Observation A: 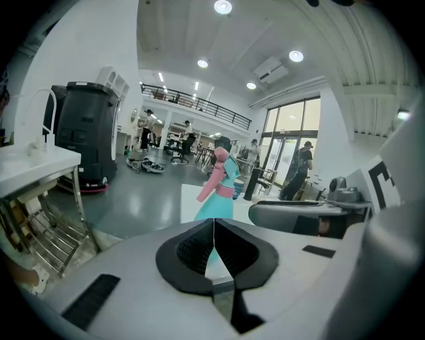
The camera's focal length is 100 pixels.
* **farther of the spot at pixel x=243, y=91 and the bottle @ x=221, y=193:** spot at pixel x=243, y=91
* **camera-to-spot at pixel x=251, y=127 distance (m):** 6.04
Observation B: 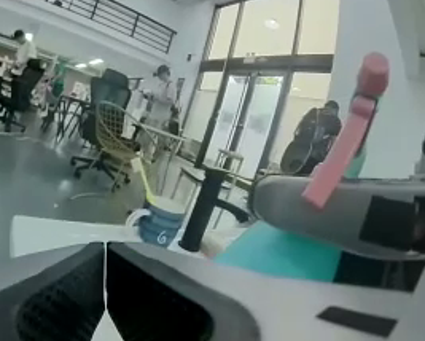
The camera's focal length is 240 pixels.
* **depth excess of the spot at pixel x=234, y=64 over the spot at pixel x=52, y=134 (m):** 2.15
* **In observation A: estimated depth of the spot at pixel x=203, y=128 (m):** 5.59
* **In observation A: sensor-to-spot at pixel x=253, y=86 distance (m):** 4.11
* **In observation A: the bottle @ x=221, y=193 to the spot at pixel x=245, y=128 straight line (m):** 6.85
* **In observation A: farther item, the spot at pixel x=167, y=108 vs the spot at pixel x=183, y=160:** spot at pixel x=167, y=108
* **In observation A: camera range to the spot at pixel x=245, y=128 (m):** 6.10
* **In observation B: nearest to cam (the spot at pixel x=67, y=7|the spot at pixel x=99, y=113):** spot at pixel x=99, y=113
